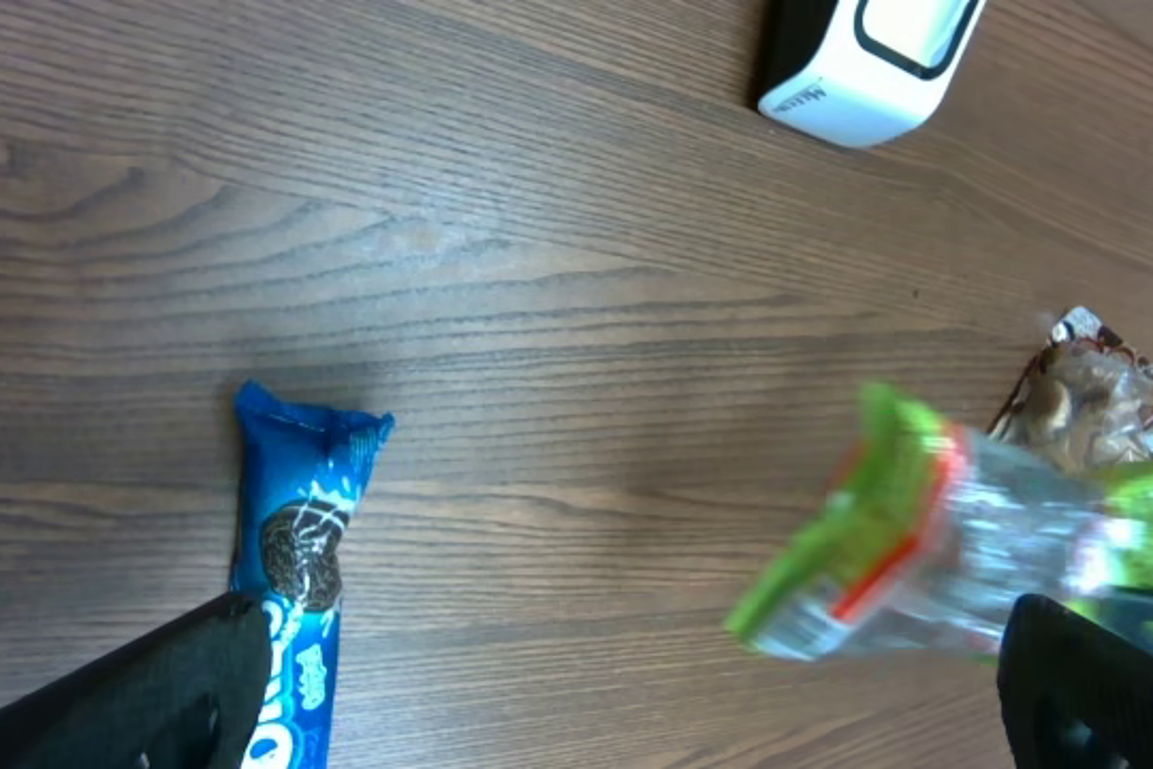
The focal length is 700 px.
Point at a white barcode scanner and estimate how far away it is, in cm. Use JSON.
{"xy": [861, 54], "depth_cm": 34.0}
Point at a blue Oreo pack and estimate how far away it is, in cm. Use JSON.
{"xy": [314, 445], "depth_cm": 27.2}
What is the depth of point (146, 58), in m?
0.257
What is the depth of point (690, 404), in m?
0.393
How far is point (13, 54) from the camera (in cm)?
24.0
